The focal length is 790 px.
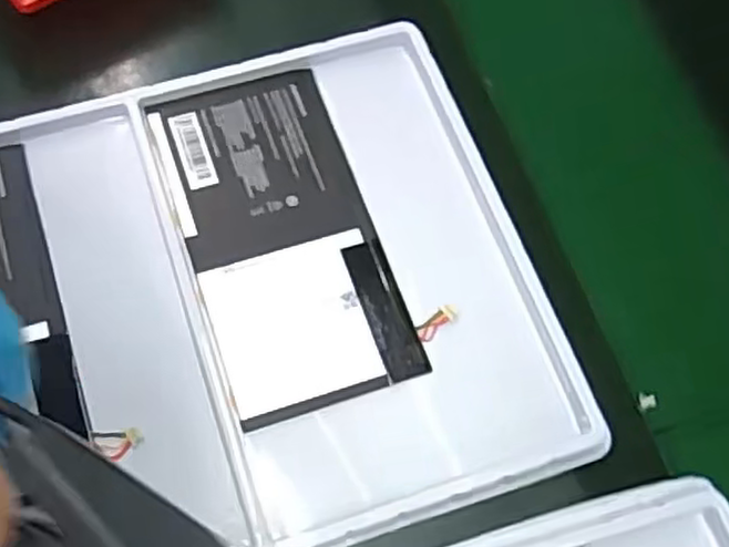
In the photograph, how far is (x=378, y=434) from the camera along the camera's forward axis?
35.7 centimetres

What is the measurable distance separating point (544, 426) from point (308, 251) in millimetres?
134

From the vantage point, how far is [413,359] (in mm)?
373

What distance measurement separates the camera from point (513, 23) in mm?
902

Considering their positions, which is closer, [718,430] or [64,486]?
[64,486]

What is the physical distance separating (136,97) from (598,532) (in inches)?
11.55

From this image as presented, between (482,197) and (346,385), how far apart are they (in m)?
0.118

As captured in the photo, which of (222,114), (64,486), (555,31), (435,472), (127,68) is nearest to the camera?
(64,486)

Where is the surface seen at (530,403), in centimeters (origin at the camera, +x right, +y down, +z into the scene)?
(7.4, 5.9, 36.8)

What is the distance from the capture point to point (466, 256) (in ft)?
1.273

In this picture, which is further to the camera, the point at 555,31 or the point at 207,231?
the point at 555,31

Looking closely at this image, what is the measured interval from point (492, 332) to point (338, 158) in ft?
0.379

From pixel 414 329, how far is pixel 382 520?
0.289ft

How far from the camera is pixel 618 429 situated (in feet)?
1.254

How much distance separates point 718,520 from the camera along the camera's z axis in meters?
0.339

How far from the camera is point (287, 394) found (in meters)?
0.356

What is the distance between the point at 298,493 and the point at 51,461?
5.95 inches

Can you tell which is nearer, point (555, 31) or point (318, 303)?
point (318, 303)

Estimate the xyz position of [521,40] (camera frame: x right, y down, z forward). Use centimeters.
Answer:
(17.7, -26.6, 90.9)

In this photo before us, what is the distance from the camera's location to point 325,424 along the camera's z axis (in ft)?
1.165

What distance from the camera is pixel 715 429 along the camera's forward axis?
0.401 meters

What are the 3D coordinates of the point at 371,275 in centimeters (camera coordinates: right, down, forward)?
(0.3, 0.1, 38.1)

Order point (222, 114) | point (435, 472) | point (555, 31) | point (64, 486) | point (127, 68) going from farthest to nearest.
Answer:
point (555, 31) > point (127, 68) > point (222, 114) > point (435, 472) > point (64, 486)
